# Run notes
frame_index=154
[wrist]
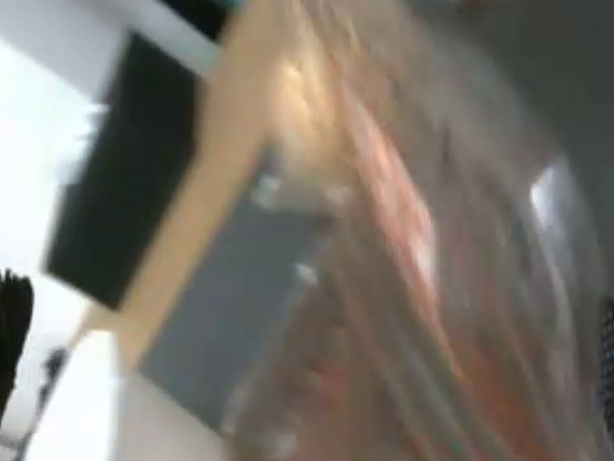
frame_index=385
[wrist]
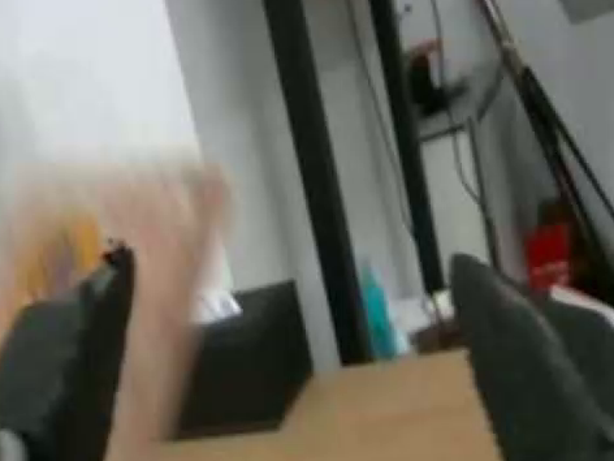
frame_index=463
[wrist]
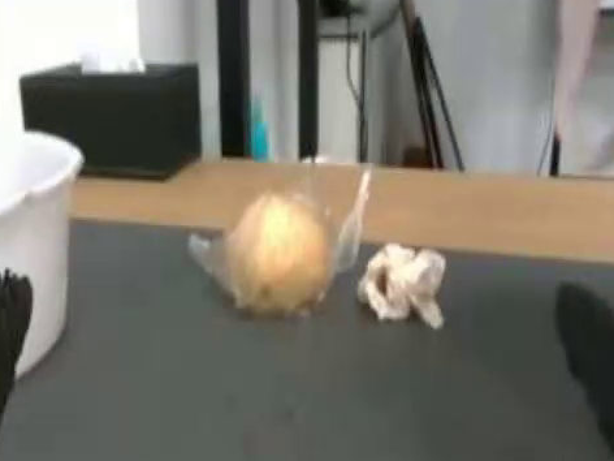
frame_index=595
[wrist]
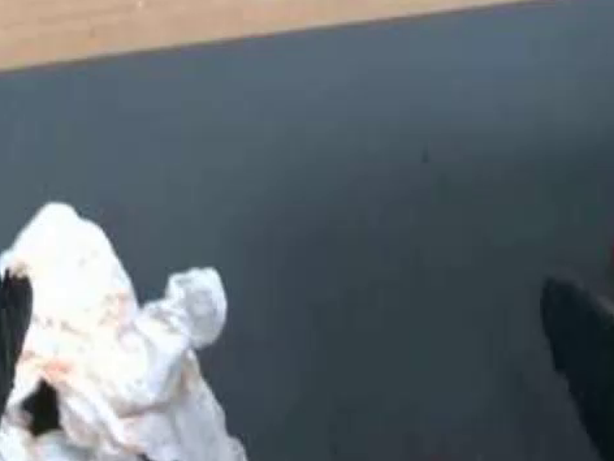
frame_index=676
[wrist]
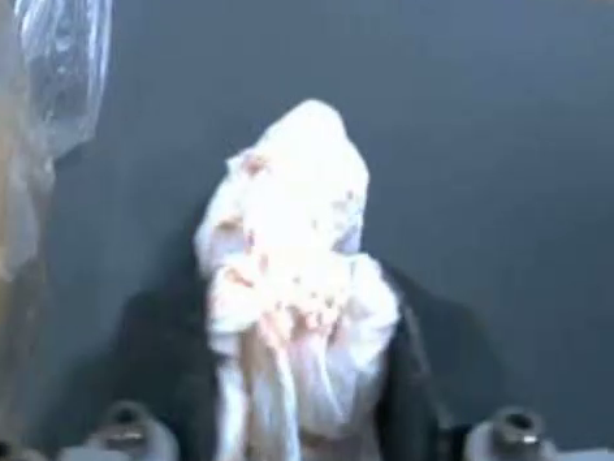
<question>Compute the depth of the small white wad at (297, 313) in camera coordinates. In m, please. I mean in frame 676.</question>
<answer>The depth of the small white wad at (297, 313) is 0.101 metres.</answer>
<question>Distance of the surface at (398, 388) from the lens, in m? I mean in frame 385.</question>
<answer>The distance between the lens and the surface at (398, 388) is 0.681 metres.</answer>
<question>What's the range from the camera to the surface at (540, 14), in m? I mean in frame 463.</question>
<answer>Seen from the camera, the surface at (540, 14) lies at a depth of 2.870 metres.</answer>
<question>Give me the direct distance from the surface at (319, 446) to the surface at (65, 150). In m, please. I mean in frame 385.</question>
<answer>The vector from the surface at (319, 446) to the surface at (65, 150) has a length of 0.489 metres.</answer>
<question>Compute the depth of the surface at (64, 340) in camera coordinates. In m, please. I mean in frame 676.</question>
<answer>As far as I can tell, the surface at (64, 340) is 0.114 metres from the camera.</answer>
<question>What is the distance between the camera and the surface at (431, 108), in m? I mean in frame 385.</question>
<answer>The surface at (431, 108) lies at roughly 1.945 metres from the camera.</answer>
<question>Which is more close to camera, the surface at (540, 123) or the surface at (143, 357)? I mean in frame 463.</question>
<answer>Between the surface at (540, 123) and the surface at (143, 357), the one that comes first in depth is the surface at (143, 357).</answer>
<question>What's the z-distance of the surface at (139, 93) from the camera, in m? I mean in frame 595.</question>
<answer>Relative to the camera, the surface at (139, 93) sits at a depth of 0.223 metres.</answer>
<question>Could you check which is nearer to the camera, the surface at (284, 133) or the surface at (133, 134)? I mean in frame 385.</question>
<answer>Of the two, the surface at (284, 133) and the surface at (133, 134), the one nearest the camera is the surface at (133, 134).</answer>
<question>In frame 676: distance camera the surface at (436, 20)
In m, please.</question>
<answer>Looking through the camera, the surface at (436, 20) is about 0.202 metres away.</answer>
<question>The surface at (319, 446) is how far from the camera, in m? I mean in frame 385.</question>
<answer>The surface at (319, 446) sits 0.627 metres from the camera.</answer>
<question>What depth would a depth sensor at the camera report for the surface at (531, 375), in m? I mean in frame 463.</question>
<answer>The depth at the surface at (531, 375) is 0.410 metres.</answer>
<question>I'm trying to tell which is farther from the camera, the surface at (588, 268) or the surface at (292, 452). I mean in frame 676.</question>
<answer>Of the surface at (588, 268) and the surface at (292, 452), the one sitting further away is the surface at (588, 268).</answer>
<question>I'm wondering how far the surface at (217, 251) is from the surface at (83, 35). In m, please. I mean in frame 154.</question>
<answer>The surface at (217, 251) lies at a distance from the surface at (83, 35) of about 0.422 metres.</answer>
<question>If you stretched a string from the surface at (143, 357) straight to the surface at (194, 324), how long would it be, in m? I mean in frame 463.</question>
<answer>In the real scene, the surface at (143, 357) and the surface at (194, 324) are separated by 0.047 metres, point to point.</answer>
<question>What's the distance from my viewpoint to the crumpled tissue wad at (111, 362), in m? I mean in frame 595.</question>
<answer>Looking through the camera, the crumpled tissue wad at (111, 362) is about 0.130 metres away.</answer>
